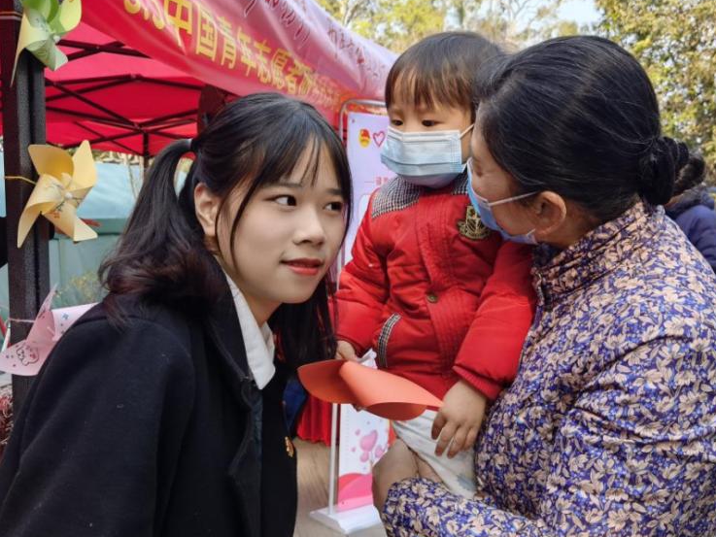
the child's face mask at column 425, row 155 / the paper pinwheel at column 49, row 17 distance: 2.1 ft
